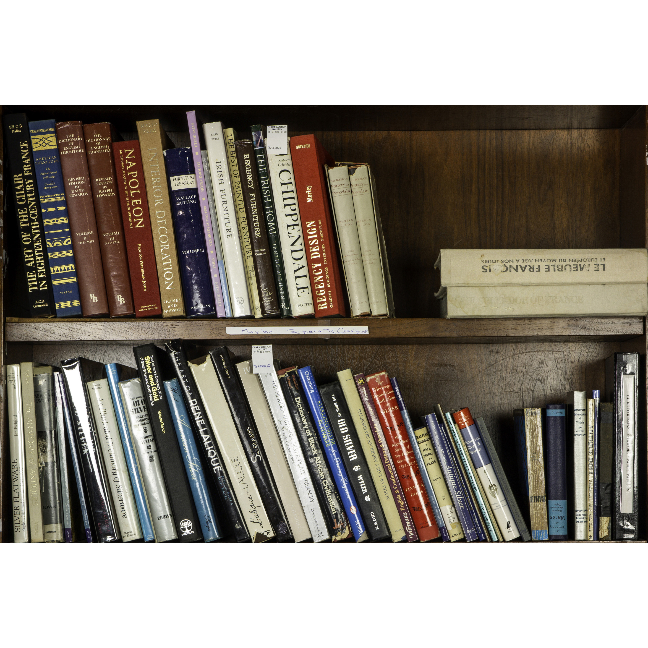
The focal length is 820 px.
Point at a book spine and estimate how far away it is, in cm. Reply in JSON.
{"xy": [203, 211], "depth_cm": 125.4}
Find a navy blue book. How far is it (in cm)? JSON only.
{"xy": [188, 234], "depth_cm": 125.5}
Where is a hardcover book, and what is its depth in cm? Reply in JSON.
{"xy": [161, 214], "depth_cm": 125.6}
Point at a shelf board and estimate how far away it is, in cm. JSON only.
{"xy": [376, 330], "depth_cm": 123.8}
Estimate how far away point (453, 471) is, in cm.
125.0
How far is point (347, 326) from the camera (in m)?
1.239
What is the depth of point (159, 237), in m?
1.254
